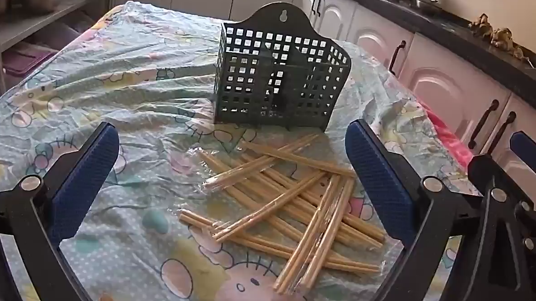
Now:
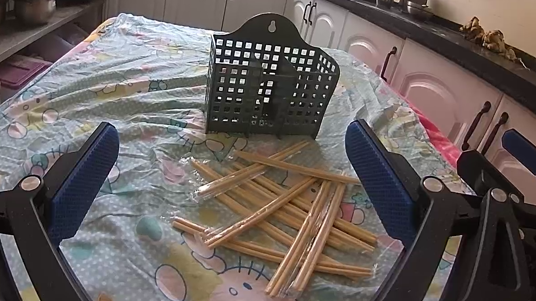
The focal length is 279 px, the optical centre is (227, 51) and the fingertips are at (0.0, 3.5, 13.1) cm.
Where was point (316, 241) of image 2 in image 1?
[325, 237]
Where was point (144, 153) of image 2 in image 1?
[151, 143]
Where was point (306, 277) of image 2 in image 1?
[314, 274]
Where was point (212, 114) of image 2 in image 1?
[221, 104]
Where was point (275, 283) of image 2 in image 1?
[283, 280]
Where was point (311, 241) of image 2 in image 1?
[320, 237]
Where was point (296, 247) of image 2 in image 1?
[305, 242]
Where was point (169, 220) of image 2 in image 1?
[176, 213]
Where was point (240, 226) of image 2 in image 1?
[249, 220]
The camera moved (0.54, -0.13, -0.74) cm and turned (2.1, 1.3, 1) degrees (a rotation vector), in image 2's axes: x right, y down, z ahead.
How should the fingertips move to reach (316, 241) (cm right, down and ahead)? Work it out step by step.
Same point in image 1: (325, 237)
Lens distortion: too large to triangulate
Estimated depth ≈ 20.4 cm
Right of the camera ≈ 8.2 cm
Down from the camera ≈ 17.6 cm
From the fingertips = (right, down, depth) - fingertips = (8.2, 17.6, 20.4) - (0.0, 3.5, 13.1) = (8.2, 14.1, 7.3) cm
Between the fingers? no
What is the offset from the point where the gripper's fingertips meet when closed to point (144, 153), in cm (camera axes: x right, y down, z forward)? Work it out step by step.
Same point in image 1: (151, 143)
Lens distortion: small
Corrected for the turn = (151, 143) rotated by (-2.1, -1.3, -1) degrees = (145, 157)
Shift in y = 157 - 153 = 4 px, too small to triangulate
Estimated depth ≈ 30.4 cm
Right of the camera ≈ -9.8 cm
Down from the camera ≈ 12.1 cm
From the fingertips = (right, down, depth) - fingertips = (-9.8, 12.1, 30.4) - (0.0, 3.5, 13.1) = (-9.8, 8.6, 17.3) cm
Between the fingers? no
